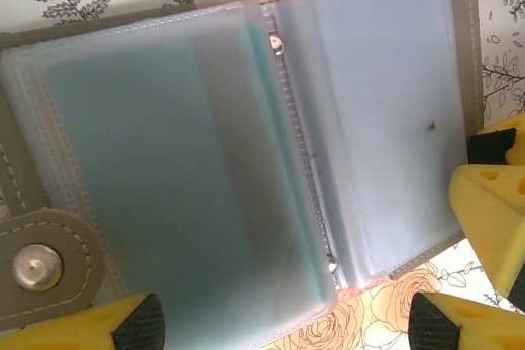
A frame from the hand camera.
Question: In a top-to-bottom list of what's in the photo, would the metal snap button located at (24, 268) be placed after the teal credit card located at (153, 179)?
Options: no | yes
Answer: yes

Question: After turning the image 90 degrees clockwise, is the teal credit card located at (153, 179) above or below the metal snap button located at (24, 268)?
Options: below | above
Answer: below

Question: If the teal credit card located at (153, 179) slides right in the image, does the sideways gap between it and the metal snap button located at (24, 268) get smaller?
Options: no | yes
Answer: no

